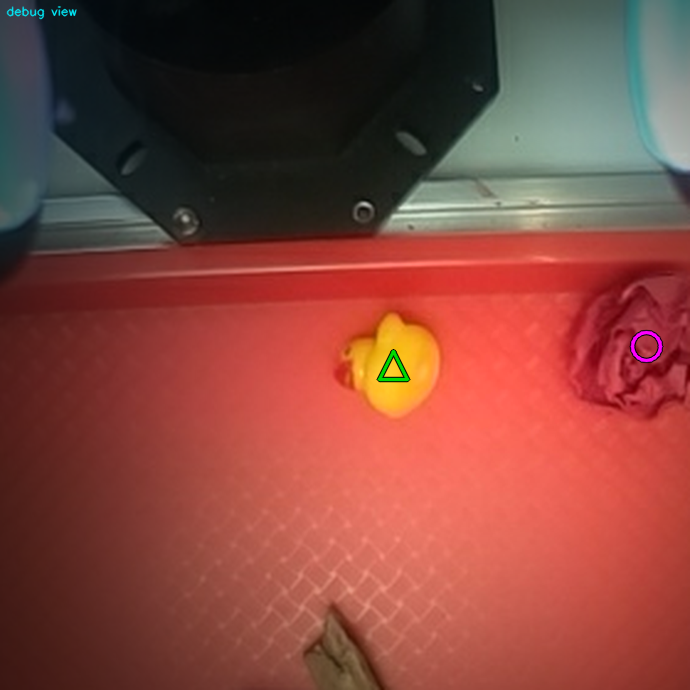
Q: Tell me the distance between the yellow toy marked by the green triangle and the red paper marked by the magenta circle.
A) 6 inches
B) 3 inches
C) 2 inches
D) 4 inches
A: B
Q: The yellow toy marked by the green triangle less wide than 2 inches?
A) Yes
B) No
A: A
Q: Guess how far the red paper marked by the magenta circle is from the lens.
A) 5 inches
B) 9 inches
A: B
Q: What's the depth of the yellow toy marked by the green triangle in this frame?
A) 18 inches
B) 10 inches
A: B
